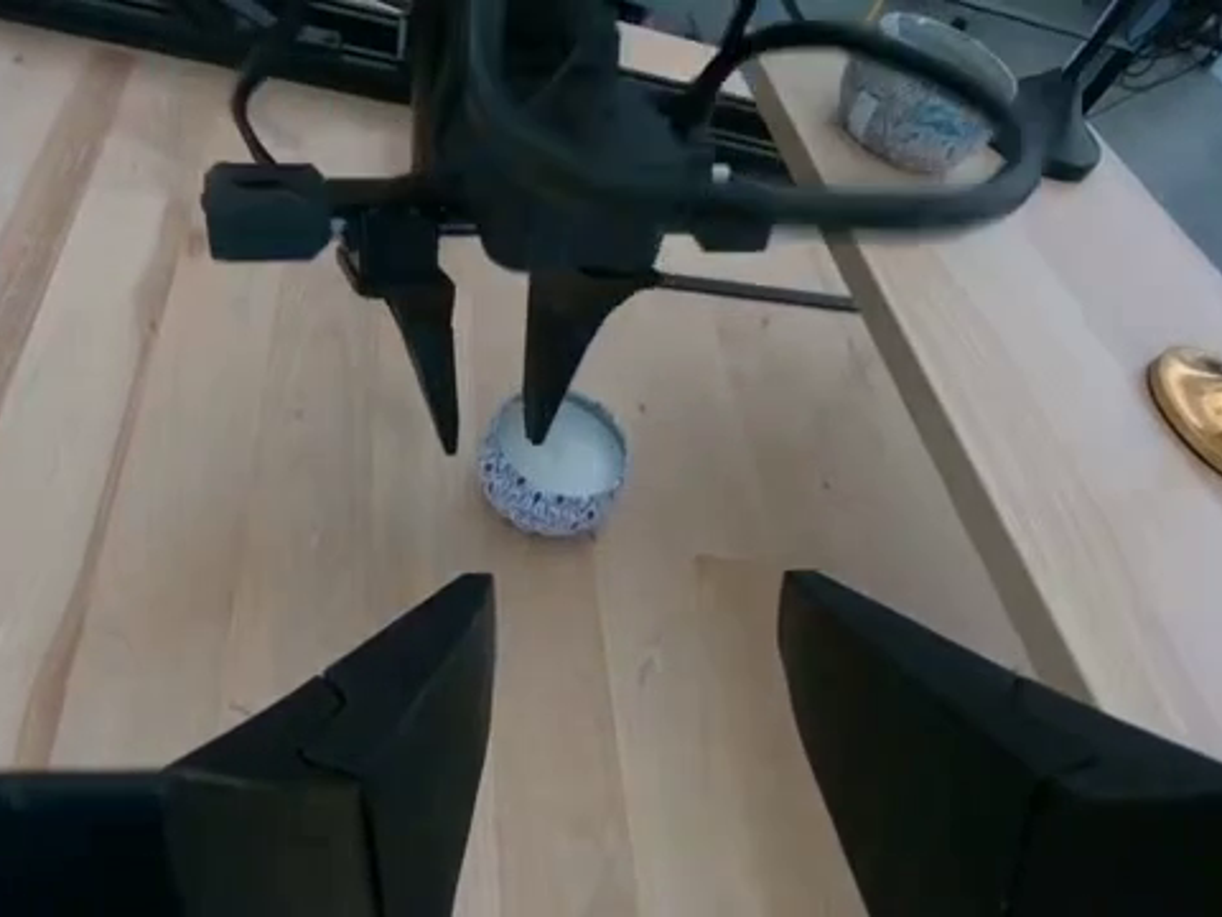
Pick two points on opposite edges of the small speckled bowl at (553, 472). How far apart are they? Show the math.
Actual size ≈ 6.0 cm
Edges: (479, 464), (627, 464)
Apparent size = 627 - 479 = 148 px
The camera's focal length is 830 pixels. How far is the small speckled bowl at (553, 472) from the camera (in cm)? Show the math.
Depth = focal length * actual size / apparent size = 830 * 6.0 / 148 = 33.6 cm
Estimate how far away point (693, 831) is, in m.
0.29
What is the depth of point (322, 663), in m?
0.29
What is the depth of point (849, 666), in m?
0.09
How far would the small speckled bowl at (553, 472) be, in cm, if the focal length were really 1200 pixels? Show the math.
Depth = focal length * actual size / apparent size = 1200 * 6.0 / 148 = 48.6 cm
